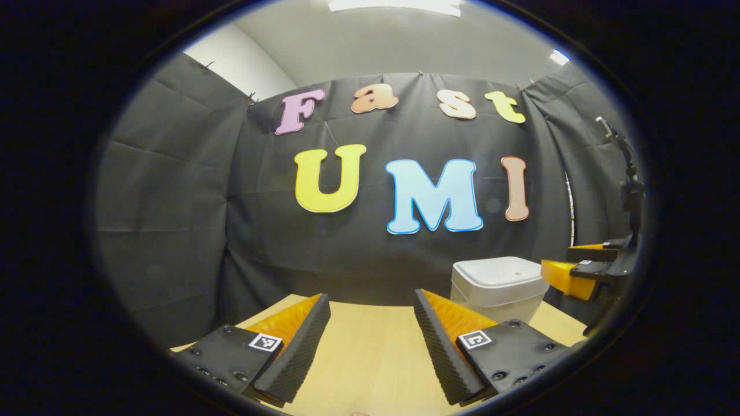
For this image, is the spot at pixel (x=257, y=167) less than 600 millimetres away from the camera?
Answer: No
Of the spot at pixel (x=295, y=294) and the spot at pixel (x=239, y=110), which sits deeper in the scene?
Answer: The spot at pixel (x=239, y=110)
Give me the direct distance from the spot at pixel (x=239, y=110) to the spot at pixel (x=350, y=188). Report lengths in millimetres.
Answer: About 1171 millimetres
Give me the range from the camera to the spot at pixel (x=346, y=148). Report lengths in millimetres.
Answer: About 797 millimetres
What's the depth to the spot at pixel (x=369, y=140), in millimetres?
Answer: About 795 millimetres
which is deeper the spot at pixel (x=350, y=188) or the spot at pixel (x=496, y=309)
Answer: The spot at pixel (x=350, y=188)
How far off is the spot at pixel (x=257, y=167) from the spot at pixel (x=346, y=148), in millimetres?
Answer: About 531 millimetres
